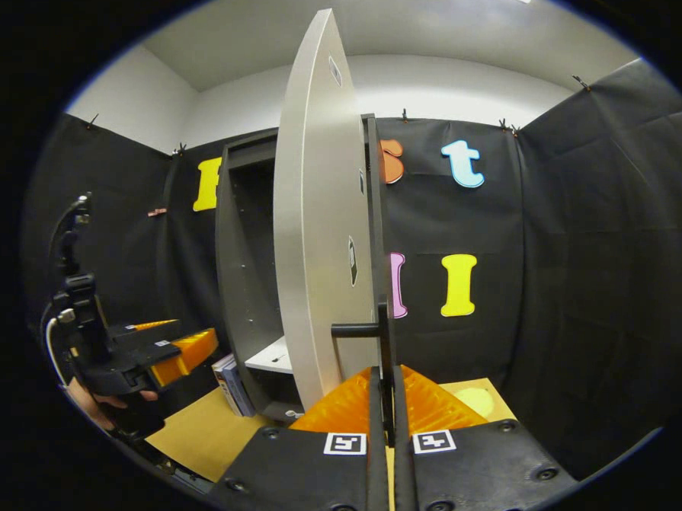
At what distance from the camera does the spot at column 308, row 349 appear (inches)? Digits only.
3.8
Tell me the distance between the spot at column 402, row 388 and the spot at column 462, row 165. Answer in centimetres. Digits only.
99.6
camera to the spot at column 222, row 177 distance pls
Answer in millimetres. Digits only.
470
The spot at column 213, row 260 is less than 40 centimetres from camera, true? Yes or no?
no
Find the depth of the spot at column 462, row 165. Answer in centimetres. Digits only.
83.7
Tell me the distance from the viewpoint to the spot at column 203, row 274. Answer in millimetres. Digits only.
974
